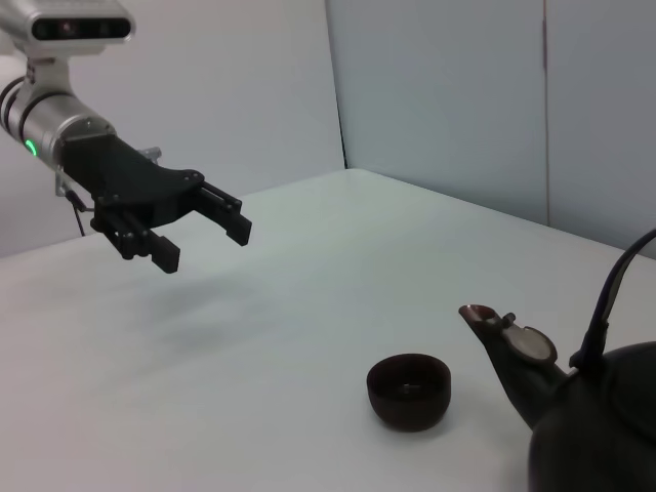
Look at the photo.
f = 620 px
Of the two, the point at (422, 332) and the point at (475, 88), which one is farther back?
The point at (475, 88) sits farther back.
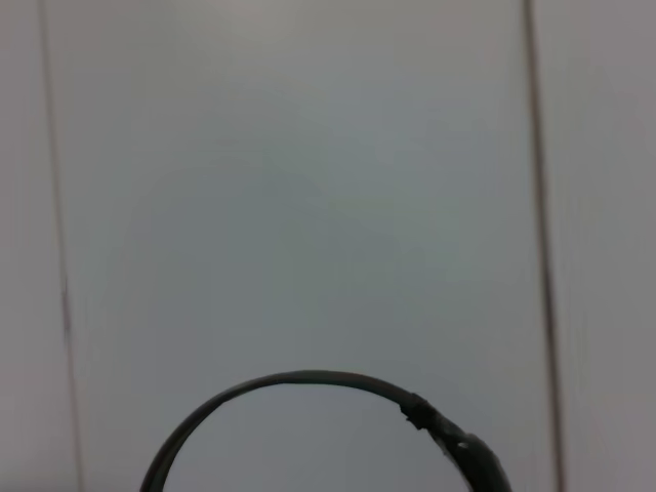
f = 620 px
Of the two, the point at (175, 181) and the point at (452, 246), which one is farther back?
The point at (175, 181) sits farther back.
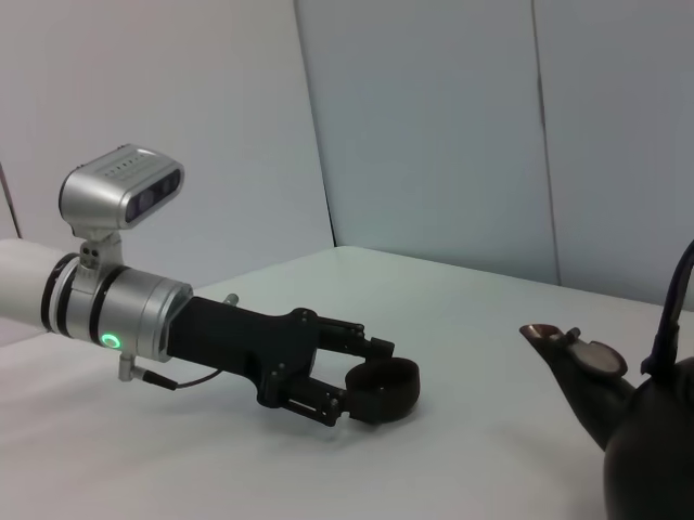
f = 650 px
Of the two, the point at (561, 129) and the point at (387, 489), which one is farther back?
The point at (561, 129) sits farther back.
